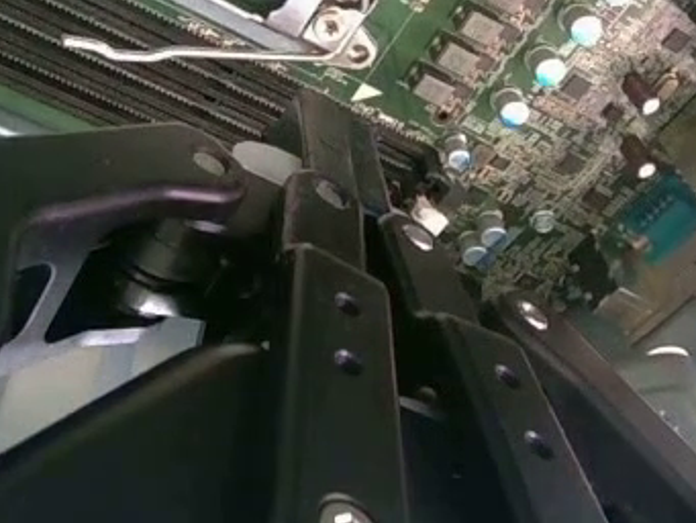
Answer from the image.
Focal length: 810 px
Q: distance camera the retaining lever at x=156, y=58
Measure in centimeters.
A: Depth: 21.1 cm.
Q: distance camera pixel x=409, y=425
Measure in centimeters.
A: Depth: 9.3 cm.
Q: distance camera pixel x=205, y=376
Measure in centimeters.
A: Depth: 8.2 cm.
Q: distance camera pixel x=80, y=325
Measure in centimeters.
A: Depth: 10.3 cm.
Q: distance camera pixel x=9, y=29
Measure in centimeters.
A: Depth: 20.0 cm.
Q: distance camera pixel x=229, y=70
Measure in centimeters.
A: Depth: 21.5 cm.
